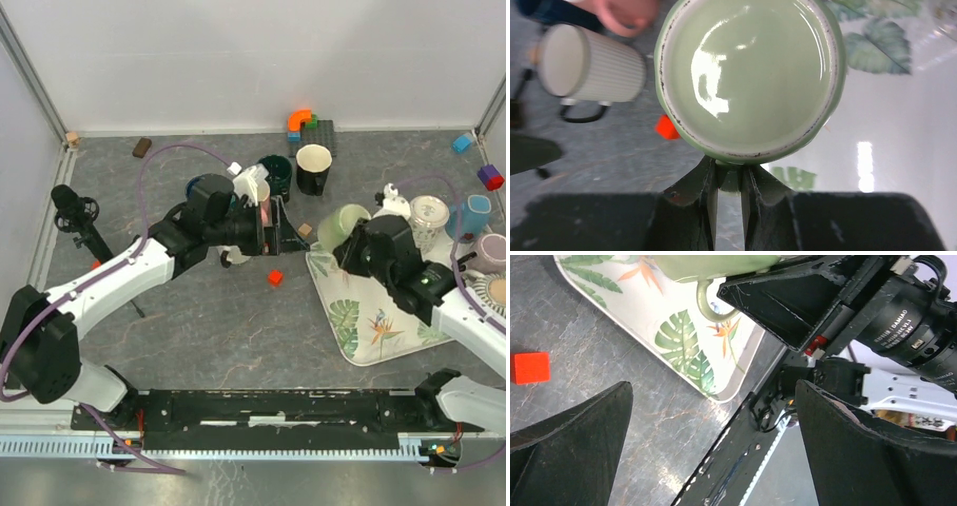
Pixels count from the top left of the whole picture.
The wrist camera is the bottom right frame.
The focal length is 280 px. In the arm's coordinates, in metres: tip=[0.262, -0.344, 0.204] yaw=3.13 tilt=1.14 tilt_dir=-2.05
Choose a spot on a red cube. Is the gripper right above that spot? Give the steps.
Red cube: pixel (529, 367)
Spot straight below the gripper: (580, 377)
Gap right in the image ≈ -0.050 m
Gap up in the image ≈ 0.010 m
Image right, in the arm's axes = (cos(yaw), sin(yaw)) = (cos(3.13), sin(3.13)) = (-1.000, 0.012)
Image up, in the arm's axes = (-sin(yaw), cos(yaw)) = (-0.012, -1.000)
Move = gap right × image right + gap up × image up = -0.050 × (-1.000, 0.012) + 0.010 × (-0.012, -1.000) = (0.050, -0.011) m
New position = tip + move = (0.262, -0.344) + (0.050, -0.011) = (0.312, -0.355) m
Distance to move = √(0.050² + (-0.011)²) = 0.051 m
Lined up (within 0.02 m)? 0.051 ≥ 0.02, so no
